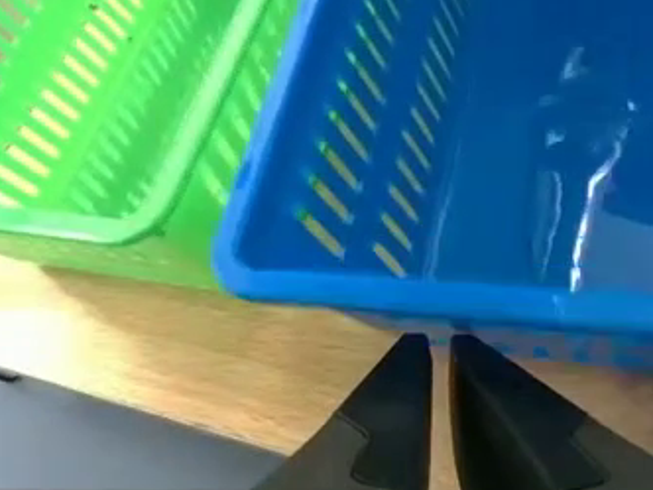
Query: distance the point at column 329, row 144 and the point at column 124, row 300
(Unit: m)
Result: 0.090 meters
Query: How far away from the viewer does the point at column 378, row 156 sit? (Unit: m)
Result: 0.134 meters
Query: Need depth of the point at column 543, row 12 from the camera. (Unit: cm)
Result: 17.3 centimeters
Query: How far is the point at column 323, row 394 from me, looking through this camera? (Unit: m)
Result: 0.146 meters
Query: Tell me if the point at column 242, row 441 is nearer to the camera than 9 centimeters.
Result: no
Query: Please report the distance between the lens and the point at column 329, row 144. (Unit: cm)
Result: 11.7 centimeters
